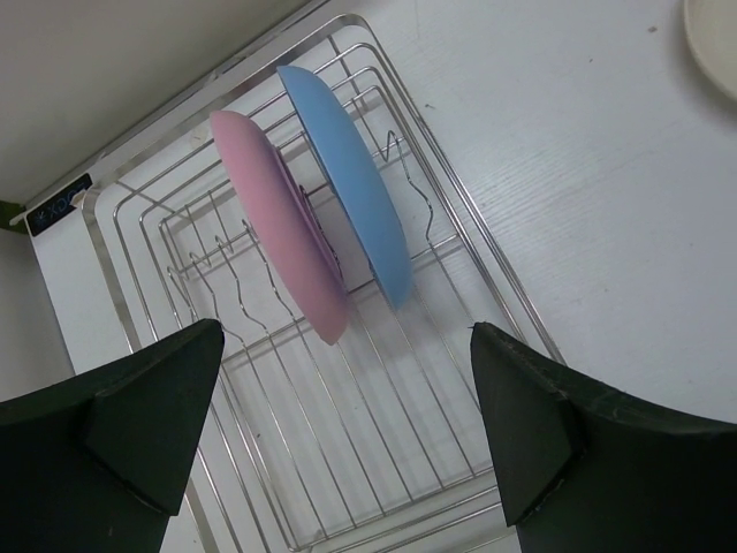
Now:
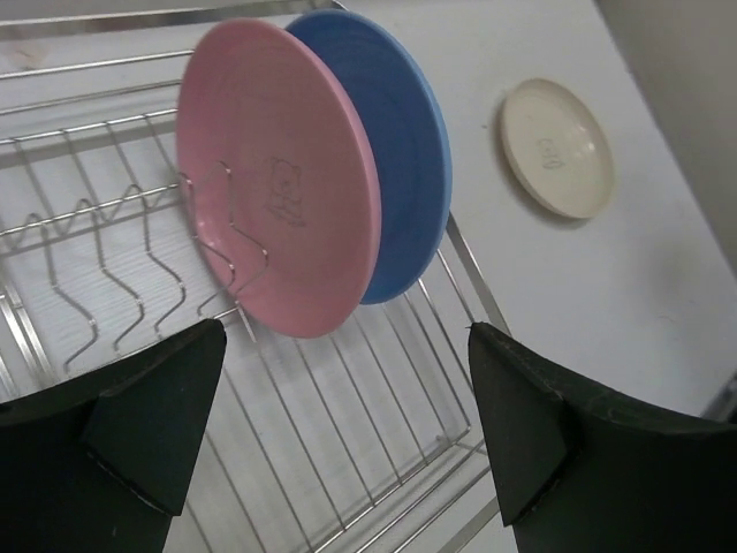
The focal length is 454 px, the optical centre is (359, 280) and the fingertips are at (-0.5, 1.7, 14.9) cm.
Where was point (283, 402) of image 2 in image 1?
[361, 391]
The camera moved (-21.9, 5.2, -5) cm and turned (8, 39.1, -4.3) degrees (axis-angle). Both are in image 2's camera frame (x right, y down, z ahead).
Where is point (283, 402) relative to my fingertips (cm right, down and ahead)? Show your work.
In image 1: (361, 391)
Lens distortion: small
Without the rotation = (361, 391) rotated by (-8, -39.1, 4.3) degrees = (-35, 494)
Shift in x = -35 − 283 = -318 px
Pixels from centre = -35 − 359 = -394 px
Depth = (focal length × move right − pixels from centre × move ahead) ÷ shift = (454 × (-21.9) − (-394) × (-5)) ÷ (-318) = (-9942.6 − 1970) ÷ (-318) = -11912.6 ÷ (-318) = 37.5 cm
Right of the camera = (x − centre x) × depth ÷ focal length = (283 − 359) × 37.5 ÷ 454 = -6.3 cm
Down from the camera = (y − centre y) × depth ÷ focal length = (402 − 280) × 37.5 ÷ 454 = 10.1 cm
From the fingertips = (right, down, depth) − fingertips = (-6.3, 10.1, 37.5) − (-0.5, 1.7, 14.9) = (-5.8, 8.4, 22.6) cm
Is that point where the fingertips would close? no
